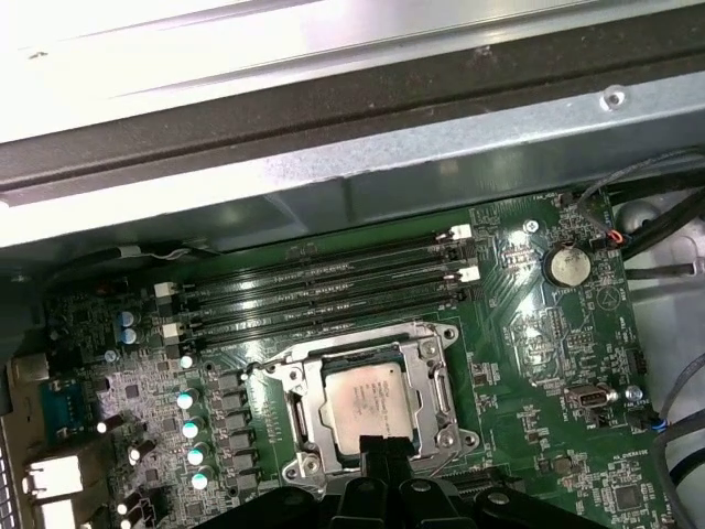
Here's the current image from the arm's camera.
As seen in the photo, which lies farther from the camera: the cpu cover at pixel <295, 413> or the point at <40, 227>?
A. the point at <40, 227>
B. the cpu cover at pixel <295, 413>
B.
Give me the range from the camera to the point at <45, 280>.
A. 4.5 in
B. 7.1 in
B.
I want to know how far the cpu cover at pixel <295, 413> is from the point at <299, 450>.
0.7 in.
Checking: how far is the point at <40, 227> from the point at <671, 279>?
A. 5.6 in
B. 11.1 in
B.
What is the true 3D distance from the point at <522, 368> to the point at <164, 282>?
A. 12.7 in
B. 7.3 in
B.
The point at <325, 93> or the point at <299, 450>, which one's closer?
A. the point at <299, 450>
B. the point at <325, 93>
B.
